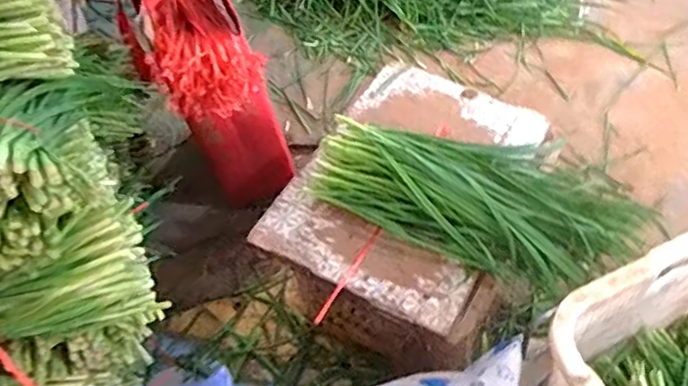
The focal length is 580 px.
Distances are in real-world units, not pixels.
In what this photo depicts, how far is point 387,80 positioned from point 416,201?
274mm

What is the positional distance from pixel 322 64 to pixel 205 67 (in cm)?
57.2

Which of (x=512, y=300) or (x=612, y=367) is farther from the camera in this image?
(x=512, y=300)

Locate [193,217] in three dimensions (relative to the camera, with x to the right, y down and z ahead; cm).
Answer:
(-25.7, 4.2, 110.7)

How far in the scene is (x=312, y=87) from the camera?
132.9cm

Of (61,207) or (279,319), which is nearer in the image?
(61,207)

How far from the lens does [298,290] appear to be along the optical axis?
1044mm

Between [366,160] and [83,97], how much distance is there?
336 millimetres

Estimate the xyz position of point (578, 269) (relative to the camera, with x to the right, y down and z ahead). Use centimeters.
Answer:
(31.4, 10.2, 72.6)

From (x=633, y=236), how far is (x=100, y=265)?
64.2cm

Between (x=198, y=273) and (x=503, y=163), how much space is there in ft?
1.855

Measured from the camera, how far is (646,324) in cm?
81.6

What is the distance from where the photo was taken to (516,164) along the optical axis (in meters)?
0.838

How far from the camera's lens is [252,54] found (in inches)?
33.84

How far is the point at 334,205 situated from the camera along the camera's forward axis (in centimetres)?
83.4

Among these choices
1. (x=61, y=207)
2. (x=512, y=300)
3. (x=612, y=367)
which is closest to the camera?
(x=61, y=207)

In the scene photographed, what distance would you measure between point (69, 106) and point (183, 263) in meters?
0.456

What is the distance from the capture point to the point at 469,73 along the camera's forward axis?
1.304 metres

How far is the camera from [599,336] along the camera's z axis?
2.572 ft

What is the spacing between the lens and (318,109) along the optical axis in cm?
129.6

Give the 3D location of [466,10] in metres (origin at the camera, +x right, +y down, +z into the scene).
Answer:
(0.310, -0.454, 1.382)

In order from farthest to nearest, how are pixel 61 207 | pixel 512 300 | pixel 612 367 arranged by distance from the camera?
pixel 512 300, pixel 612 367, pixel 61 207
